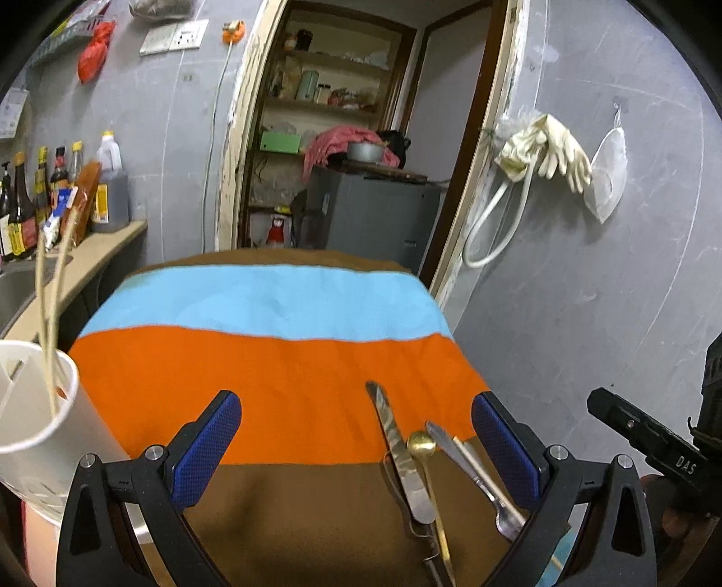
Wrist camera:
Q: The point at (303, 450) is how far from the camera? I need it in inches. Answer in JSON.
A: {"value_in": 7.9}
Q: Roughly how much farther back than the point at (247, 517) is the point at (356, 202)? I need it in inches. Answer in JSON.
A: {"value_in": 35.1}
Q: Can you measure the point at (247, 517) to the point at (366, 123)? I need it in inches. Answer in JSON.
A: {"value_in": 84.1}
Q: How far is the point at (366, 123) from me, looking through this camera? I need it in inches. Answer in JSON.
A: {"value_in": 64.8}
